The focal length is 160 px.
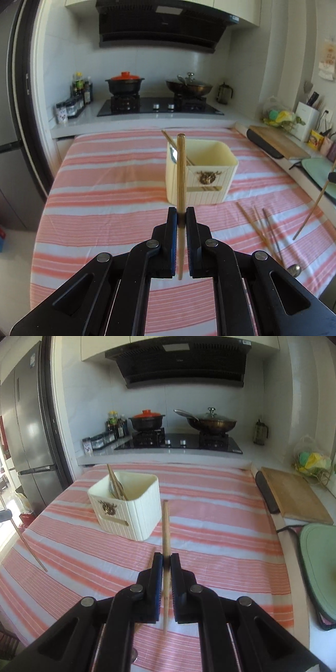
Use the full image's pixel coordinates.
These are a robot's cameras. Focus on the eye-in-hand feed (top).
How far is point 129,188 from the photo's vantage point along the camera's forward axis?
1.402 feet

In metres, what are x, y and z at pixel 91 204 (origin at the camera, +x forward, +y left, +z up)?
(0.367, 0.196, -0.092)

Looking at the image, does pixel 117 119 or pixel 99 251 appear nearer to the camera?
pixel 99 251

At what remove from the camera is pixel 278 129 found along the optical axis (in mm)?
828

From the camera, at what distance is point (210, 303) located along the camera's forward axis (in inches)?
7.80

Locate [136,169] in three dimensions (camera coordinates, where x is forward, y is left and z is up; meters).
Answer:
(0.496, 0.100, -0.004)

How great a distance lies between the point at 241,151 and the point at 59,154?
36.05 inches

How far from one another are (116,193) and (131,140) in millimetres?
315

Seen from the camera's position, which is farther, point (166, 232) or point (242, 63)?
point (242, 63)

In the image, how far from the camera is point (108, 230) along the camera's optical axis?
317 millimetres

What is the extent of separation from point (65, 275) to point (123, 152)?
17.67 inches

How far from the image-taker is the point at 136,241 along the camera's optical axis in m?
0.301

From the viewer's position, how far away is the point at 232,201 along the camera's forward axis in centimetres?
41.2

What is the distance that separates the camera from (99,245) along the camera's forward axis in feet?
0.932

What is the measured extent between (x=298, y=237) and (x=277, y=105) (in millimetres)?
899

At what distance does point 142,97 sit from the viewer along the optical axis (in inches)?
43.76

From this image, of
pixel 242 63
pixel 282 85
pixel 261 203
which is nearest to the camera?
pixel 261 203
